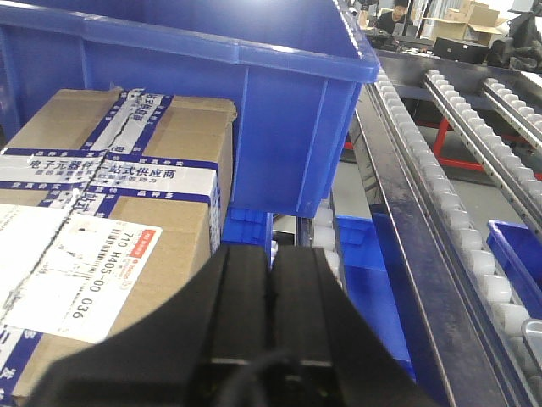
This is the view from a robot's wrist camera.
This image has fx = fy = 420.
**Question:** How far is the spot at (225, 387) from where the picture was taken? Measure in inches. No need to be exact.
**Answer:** The spot at (225, 387) sits about 3 in away.

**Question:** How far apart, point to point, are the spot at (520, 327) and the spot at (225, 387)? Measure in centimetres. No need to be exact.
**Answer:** Best guess: 32 cm.

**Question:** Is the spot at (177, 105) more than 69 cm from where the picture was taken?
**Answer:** no

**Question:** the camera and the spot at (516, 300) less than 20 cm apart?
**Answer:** no

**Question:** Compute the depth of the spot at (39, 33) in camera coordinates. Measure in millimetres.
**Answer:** 338 mm or so.

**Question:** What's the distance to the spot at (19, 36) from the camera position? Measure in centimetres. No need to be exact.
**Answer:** I'd estimate 34 cm.

